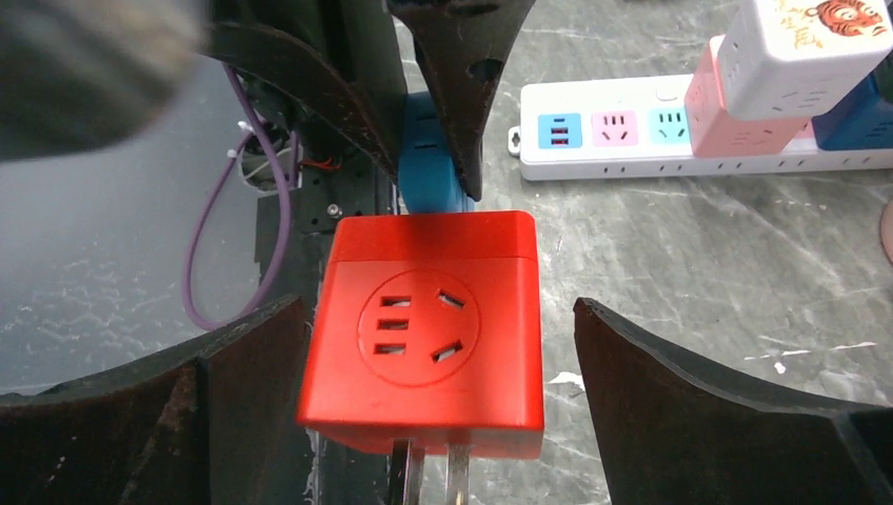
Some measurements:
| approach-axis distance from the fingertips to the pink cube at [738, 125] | 0.17 m. |
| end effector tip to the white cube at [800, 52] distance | 0.22 m. |
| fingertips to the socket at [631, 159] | 0.26 m. |
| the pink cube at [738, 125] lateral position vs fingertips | Right by 0.19 m. |
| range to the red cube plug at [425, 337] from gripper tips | 0.04 m. |
